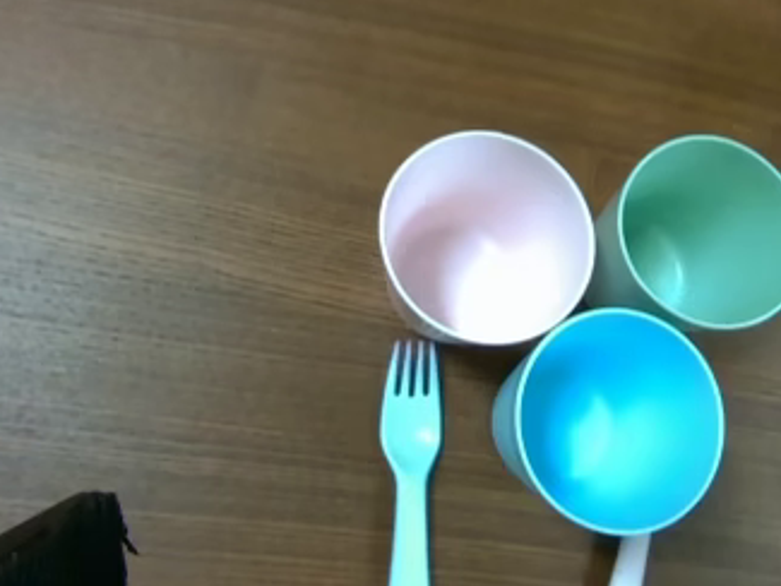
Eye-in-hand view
As pictured, are the gripper fingers to the left or the right of the pale mint plastic fork located at (414,414)? -> Right
fingertips short of the pale mint plastic fork located at (414,414) after moving the gripper 10 cm forward? Write 1 for yes and 0 for no. -> 1
